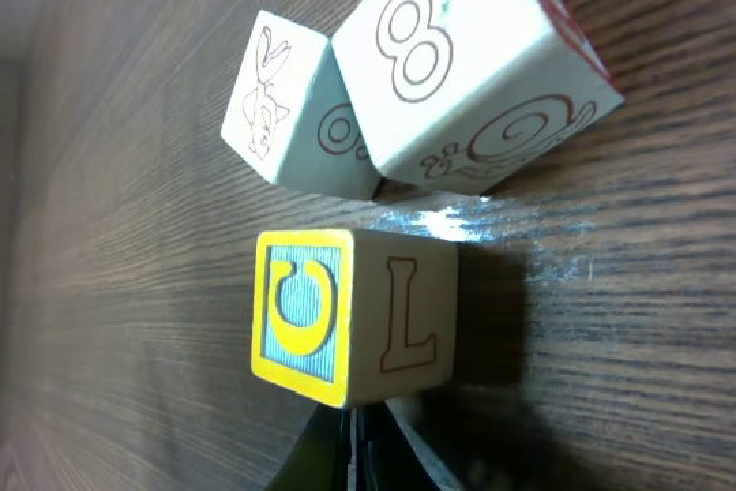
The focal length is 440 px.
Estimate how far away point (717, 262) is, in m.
0.061
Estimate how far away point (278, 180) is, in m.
0.089
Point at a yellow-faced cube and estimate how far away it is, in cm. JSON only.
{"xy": [355, 287], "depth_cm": 7.0}
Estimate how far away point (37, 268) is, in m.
0.464
